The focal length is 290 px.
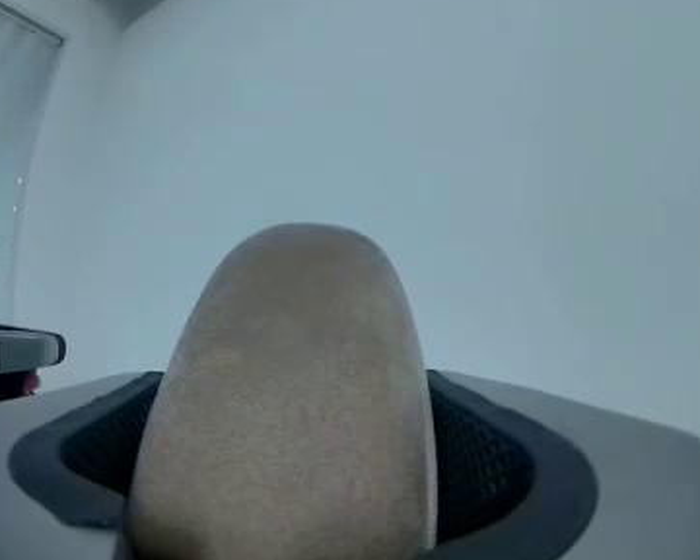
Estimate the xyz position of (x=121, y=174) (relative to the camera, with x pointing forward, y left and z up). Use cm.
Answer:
(87.9, 88.9, 39.6)

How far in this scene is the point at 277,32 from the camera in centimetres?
72.3

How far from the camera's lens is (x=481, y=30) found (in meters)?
0.58

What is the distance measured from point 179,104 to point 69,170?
0.67 m

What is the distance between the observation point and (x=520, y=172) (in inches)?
22.95

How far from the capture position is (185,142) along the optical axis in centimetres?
80.1

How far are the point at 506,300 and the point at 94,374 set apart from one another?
4.447 feet

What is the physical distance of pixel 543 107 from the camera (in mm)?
558

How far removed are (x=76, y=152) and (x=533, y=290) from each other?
5.771 ft

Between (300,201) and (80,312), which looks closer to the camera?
(300,201)

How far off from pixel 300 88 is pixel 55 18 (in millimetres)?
1450

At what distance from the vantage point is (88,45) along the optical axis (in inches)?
32.50

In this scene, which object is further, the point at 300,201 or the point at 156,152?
the point at 156,152

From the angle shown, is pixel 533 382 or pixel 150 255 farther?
pixel 150 255

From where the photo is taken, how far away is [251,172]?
2.421 ft

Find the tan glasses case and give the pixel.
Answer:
[292,401]

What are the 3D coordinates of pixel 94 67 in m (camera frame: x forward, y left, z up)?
(0.892, 1.284, 1.067)

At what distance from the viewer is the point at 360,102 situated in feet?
2.17
